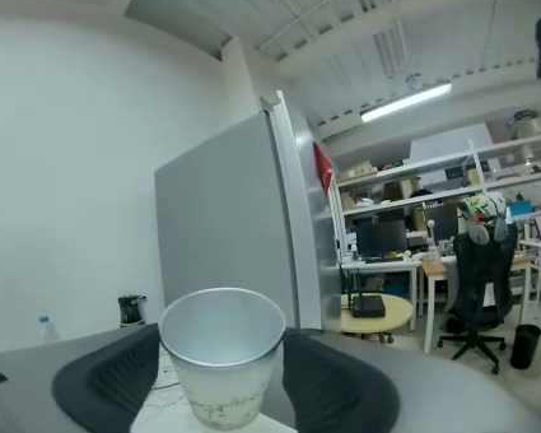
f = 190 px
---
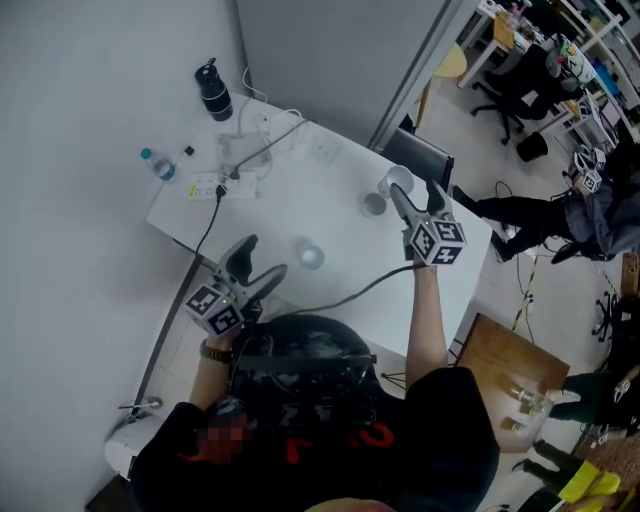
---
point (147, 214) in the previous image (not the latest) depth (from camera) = 71.2 cm
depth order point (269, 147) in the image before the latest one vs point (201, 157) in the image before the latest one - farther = point (201, 157) in the image before the latest one
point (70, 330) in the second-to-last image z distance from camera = 35.5 cm
